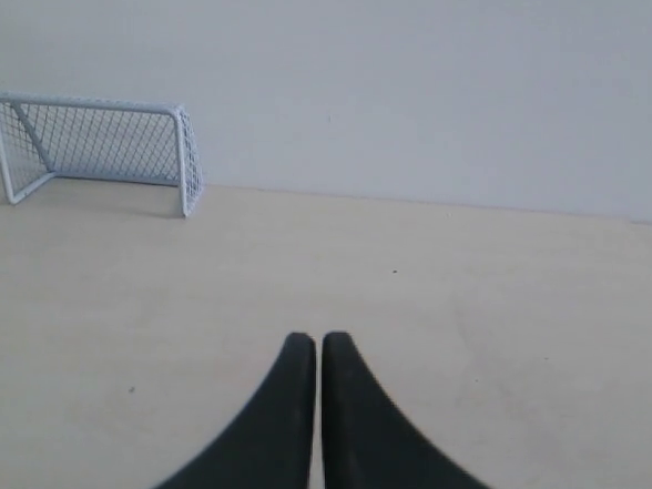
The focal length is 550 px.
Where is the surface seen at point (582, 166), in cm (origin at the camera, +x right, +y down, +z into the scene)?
(30.8, -9.3, 65.8)

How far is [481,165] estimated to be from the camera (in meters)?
0.664

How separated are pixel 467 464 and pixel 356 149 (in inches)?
15.72

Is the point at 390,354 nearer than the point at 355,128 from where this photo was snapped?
Yes

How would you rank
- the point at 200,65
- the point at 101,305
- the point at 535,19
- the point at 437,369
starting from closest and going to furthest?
the point at 437,369, the point at 101,305, the point at 535,19, the point at 200,65

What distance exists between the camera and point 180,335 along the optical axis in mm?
447

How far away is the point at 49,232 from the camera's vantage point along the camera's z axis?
572mm

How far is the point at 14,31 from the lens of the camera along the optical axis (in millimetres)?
604

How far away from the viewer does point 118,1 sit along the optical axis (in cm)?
58.1

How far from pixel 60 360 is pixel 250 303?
0.154 meters

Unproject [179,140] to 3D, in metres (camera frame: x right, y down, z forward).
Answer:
(-0.154, -0.109, 0.570)

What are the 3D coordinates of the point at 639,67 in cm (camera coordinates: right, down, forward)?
(33.8, -19.2, 59.0)

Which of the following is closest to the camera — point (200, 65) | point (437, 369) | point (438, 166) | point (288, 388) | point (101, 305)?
point (288, 388)

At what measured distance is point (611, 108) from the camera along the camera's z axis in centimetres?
61.7

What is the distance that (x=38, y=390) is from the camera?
0.389m

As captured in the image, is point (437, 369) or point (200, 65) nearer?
point (437, 369)

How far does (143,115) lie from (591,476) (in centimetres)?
55.7

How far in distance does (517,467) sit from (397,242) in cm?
28.7

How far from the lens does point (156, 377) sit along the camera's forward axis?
40.6 centimetres

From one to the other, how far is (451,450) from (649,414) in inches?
6.25

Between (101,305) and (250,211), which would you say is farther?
(250,211)

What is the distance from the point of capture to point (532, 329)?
0.484 meters

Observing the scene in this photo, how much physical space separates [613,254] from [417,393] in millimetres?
339
